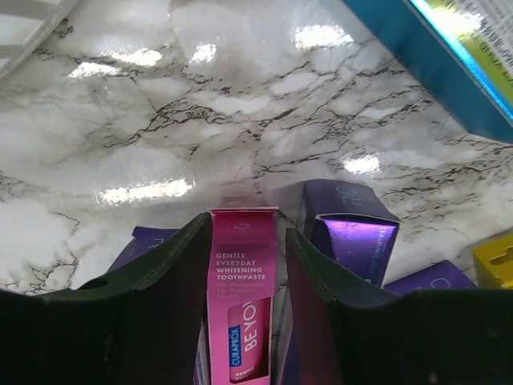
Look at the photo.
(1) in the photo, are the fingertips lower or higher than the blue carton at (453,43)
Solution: lower
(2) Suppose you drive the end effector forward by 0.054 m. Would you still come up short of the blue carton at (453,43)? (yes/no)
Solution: no
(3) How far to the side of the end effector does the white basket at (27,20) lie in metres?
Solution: left by 0.083 m
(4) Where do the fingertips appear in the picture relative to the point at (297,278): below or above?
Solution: above
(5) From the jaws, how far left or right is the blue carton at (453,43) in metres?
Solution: right by 0.082 m
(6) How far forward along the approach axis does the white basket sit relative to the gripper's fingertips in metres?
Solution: 0.048 m
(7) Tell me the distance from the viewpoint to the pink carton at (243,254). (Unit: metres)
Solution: 0.159 m
